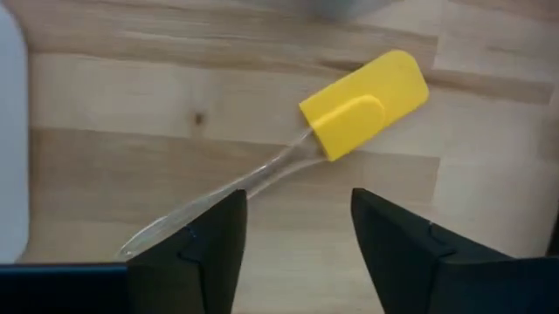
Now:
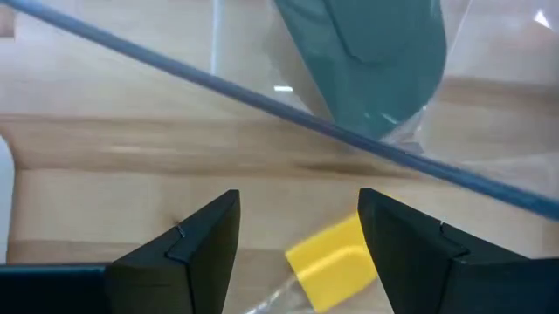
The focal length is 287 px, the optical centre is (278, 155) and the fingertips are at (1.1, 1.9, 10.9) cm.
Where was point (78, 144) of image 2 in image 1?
[94, 27]
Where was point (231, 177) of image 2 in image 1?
[256, 71]
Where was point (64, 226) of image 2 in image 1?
[84, 115]
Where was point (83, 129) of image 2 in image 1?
[98, 11]
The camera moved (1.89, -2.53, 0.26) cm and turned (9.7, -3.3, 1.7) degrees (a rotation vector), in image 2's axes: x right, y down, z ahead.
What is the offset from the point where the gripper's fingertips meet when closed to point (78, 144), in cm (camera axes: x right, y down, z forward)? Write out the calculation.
Same point in image 1: (94, 27)
Lens distortion: small
With the camera's turn undone = (94, 27) rotated by (-9.7, 3.3, -1.7) degrees = (123, 89)
Shift in y = 89 − 144 = -55 px
Pixels from centre = 89 − 155 = -66 px
Depth = (focal length × move down − pixels from centre × move ahead) / shift = (287 × (-2.53) − (-66) × 0.26) / (-55) = (-726.11 − (-17.16)) / (-55) = -708.95 / (-55) = 12.9 cm
Right of the camera = (x − centre x) × depth / focal length = (78 − 278) × 12.9 / 287 = -9.0 cm
Down from the camera = (y − centre y) × depth / focal length = (144 − 155) × 12.9 / 287 = -0.5 cm
From the fingertips = (right, down, depth) − fingertips = (-9.0, -0.5, 12.9) − (1.1, 1.9, 10.9) = (-10.1, -2.4, 2.0) cm
If I closed now, would that point be between the fingertips? no
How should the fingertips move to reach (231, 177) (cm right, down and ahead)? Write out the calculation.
Same point in image 1: (256, 71)
Lens distortion: small
With the camera's turn undone = (256, 71) rotated by (-9.7, 3.3, -1.7) degrees = (271, 122)
Shift in y = 122 − 177 = -55 px
Pixels from centre = 122 − 155 = -33 px
Depth = (focal length × move down − pixels from centre × move ahead) / shift = (287 × (-2.53) − (-33) × 0.26) / (-55) = (-726.11 − (-8.58)) / (-55) = -717.53 / (-55) = 13.0 cm
Right of the camera = (x − centre x) × depth / focal length = (231 − 278) × 13.0 / 287 = -2.1 cm
Down from the camera = (y − centre y) × depth / focal length = (177 − 155) × 13.0 / 287 = 1.0 cm
From the fingertips = (right, down, depth) − fingertips = (-2.1, 1.0, 13.0) − (1.1, 1.9, 10.9) = (-3.2, -0.9, 2.1) cm
If I closed now, would that point be between the fingertips? no
